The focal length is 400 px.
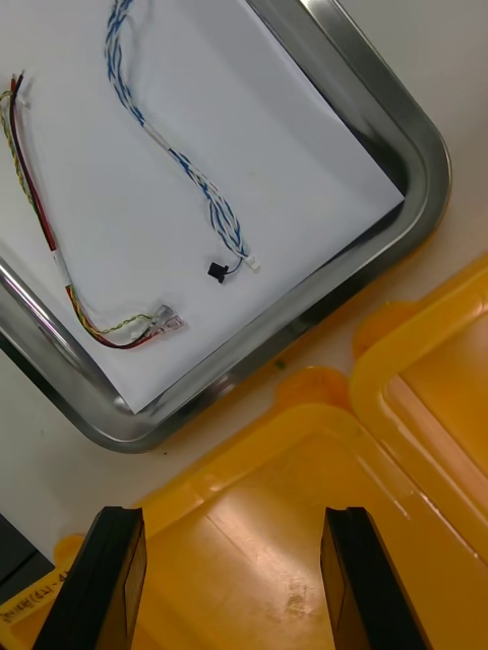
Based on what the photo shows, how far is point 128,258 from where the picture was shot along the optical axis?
9.80 inches

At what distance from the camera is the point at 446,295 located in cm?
16.2

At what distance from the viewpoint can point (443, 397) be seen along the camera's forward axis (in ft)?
0.778

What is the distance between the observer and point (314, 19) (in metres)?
0.170

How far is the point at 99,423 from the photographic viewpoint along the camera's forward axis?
25.8 cm

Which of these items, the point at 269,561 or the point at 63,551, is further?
the point at 63,551

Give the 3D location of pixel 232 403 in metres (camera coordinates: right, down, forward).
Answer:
(-0.002, 0.053, 0.268)

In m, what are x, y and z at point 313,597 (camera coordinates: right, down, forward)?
(0.059, 0.207, 0.300)

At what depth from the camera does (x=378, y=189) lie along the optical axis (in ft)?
0.681

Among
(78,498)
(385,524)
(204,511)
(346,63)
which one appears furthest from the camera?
(78,498)

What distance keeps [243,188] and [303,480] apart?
194 mm

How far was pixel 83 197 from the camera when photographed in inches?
9.58

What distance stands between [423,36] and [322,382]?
7.27 inches

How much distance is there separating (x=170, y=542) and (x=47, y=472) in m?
0.113

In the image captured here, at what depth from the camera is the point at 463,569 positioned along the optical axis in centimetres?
26.9

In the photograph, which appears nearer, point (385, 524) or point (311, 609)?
point (385, 524)

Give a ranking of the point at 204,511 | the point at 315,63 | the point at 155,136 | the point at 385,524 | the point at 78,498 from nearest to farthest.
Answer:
the point at 315,63
the point at 155,136
the point at 385,524
the point at 204,511
the point at 78,498

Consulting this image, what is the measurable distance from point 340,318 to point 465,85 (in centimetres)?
13.1

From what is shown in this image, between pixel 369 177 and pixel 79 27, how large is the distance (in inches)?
6.95

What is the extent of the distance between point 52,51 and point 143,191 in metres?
0.090

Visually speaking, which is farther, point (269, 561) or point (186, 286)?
point (269, 561)

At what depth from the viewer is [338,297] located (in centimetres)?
20.5

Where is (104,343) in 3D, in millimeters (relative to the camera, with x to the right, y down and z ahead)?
(-88, 13, 269)
